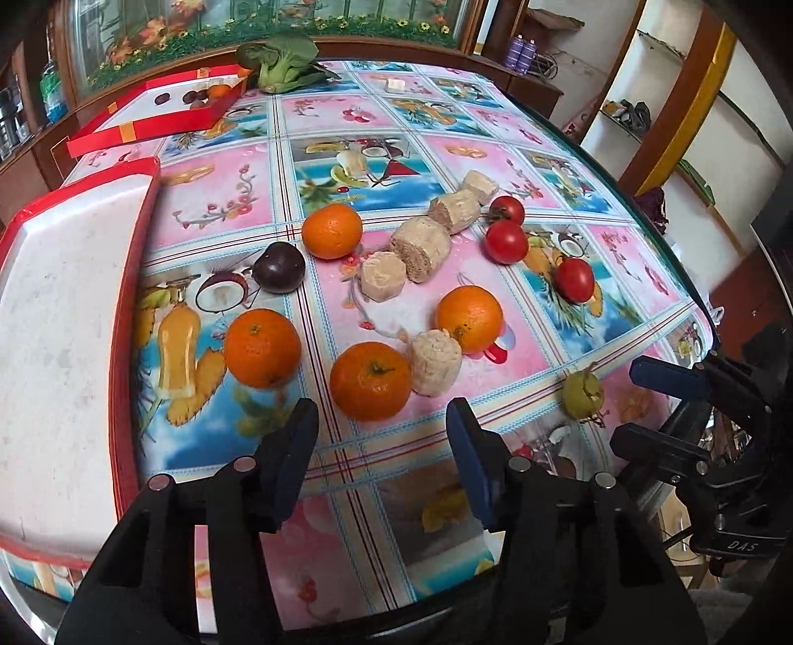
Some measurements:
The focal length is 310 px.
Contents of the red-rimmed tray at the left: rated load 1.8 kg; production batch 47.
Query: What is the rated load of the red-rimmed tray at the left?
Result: 1.8 kg
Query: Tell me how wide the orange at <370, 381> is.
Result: 3.3 cm
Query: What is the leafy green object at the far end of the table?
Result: A leafy green vegetable
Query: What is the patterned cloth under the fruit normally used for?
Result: Covering and protecting a table
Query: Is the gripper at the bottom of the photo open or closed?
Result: Open
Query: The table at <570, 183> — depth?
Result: 31.8 cm
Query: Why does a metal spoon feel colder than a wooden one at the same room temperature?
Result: Metal conducts heat away from your hand faster than wood does.
